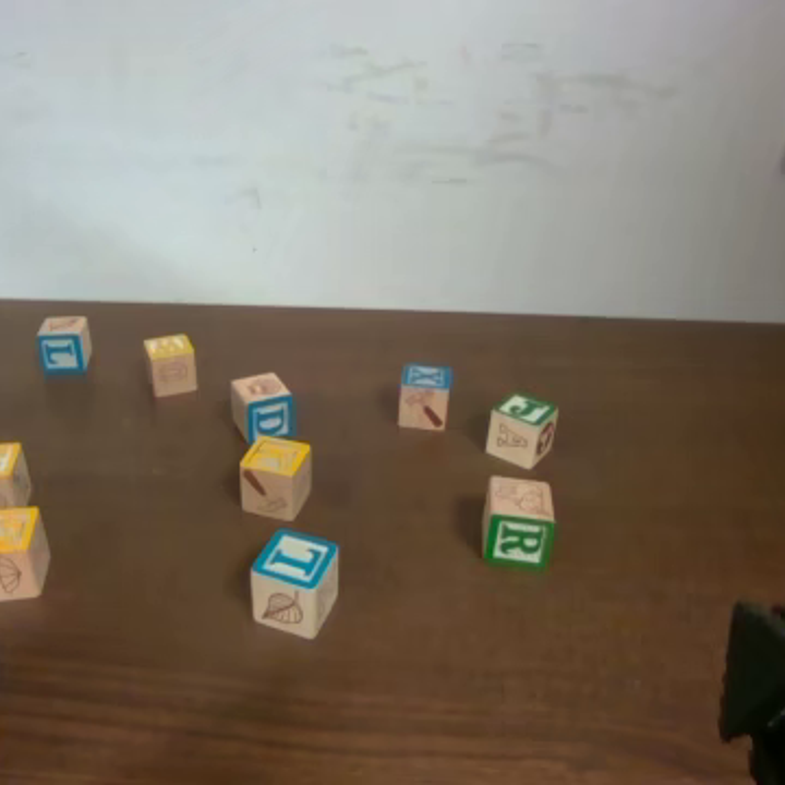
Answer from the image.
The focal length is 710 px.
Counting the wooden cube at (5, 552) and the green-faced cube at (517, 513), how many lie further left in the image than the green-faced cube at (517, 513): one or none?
One.
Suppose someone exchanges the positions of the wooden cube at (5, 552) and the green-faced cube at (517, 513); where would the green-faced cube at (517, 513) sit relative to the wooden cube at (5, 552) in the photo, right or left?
Left.
